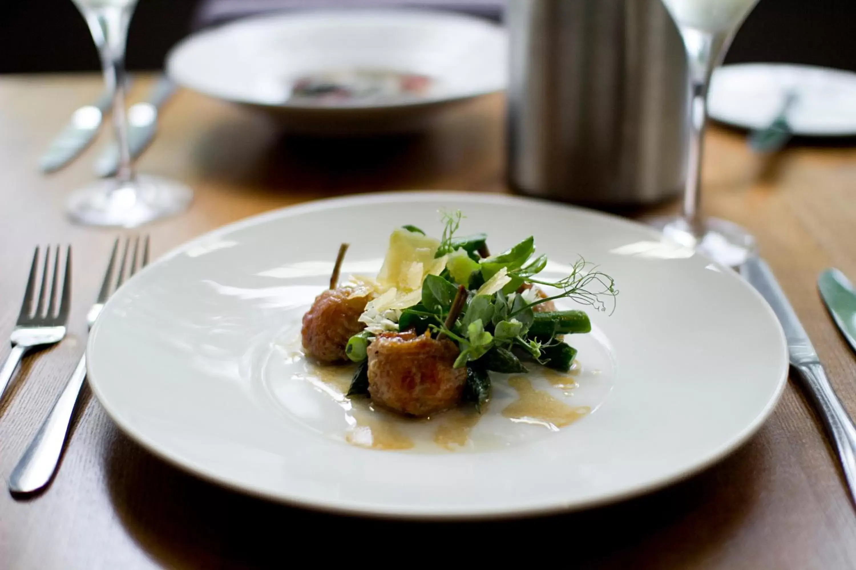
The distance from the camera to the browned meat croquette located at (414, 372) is 560 mm.
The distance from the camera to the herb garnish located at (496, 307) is 592 mm.
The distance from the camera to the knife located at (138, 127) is 998 mm.
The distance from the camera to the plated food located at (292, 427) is 553 mm.
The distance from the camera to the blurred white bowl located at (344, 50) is 1108 mm.
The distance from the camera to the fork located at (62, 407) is 582 mm.
